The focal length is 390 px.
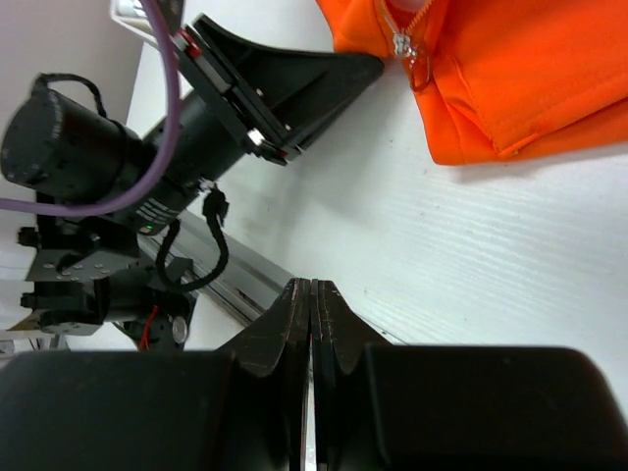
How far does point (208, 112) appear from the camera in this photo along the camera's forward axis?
9.56 inches

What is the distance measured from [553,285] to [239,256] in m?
0.262

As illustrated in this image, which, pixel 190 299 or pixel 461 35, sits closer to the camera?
pixel 461 35

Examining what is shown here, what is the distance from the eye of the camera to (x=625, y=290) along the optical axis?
0.559 feet

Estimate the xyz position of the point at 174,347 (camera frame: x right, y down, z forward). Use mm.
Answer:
(-152, 127, 429)

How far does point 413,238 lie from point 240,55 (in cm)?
15.7

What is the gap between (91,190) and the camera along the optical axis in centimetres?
22.7

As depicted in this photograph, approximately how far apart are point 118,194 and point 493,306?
22.9 centimetres

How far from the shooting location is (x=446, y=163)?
21.5 cm

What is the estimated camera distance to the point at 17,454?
28 mm

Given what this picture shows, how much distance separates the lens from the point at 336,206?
29.2 centimetres

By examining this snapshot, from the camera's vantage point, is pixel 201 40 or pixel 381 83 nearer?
pixel 201 40

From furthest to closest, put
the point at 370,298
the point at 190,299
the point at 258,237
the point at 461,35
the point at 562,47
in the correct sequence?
the point at 190,299 > the point at 258,237 > the point at 370,298 > the point at 461,35 > the point at 562,47

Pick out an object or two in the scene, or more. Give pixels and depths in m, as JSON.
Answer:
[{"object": "hem", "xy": [546, 120], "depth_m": 0.176}]

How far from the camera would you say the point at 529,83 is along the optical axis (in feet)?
0.599

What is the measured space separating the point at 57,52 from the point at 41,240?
1.591 feet

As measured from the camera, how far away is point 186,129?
24.8 centimetres

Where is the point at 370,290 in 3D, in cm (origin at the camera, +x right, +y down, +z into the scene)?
(4.1, 3.9, 26.5)
